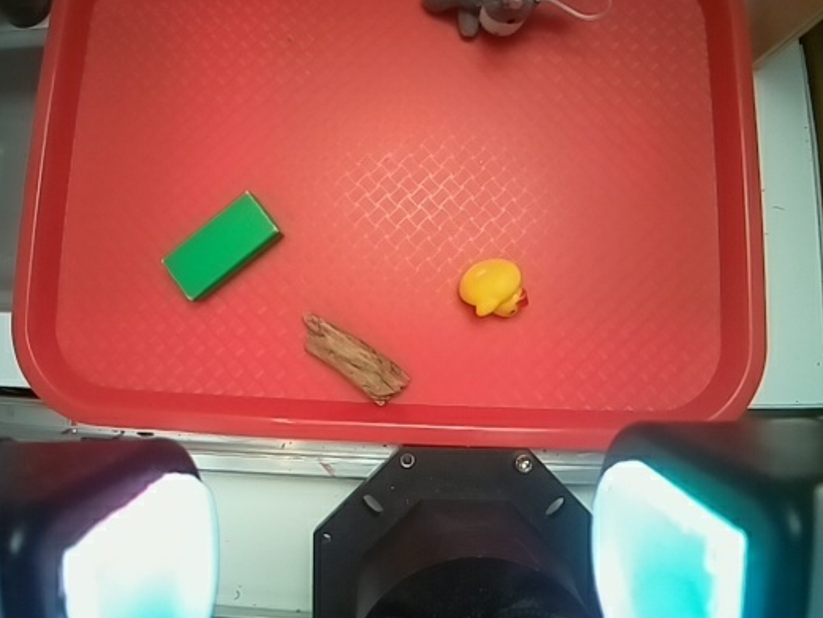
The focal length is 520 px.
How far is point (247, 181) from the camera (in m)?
0.323
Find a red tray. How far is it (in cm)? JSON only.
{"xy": [236, 54], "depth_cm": 33.0}
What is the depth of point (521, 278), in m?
0.313
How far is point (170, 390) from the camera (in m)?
0.312
